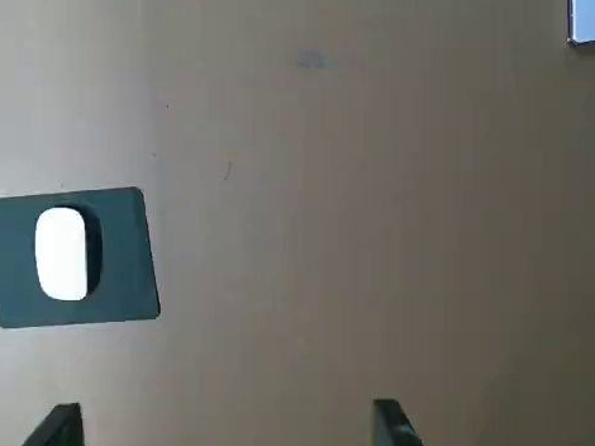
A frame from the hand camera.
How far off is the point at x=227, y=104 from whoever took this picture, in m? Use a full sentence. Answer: The distance from the camera to the point at x=227, y=104 is 0.538 m.
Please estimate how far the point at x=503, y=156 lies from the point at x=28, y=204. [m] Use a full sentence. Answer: In the real scene, the point at x=503, y=156 and the point at x=28, y=204 are separated by 0.546 m, point to point.
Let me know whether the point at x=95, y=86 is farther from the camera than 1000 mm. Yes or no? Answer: No.
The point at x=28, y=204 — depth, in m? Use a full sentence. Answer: Along the camera's viewing axis, the point at x=28, y=204 is 0.552 m out.
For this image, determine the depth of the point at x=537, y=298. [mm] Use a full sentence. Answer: The distance from the camera to the point at x=537, y=298 is 601 mm.
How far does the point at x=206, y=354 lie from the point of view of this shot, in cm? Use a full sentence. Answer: The estimated depth of the point at x=206, y=354 from the camera is 60.0 cm.
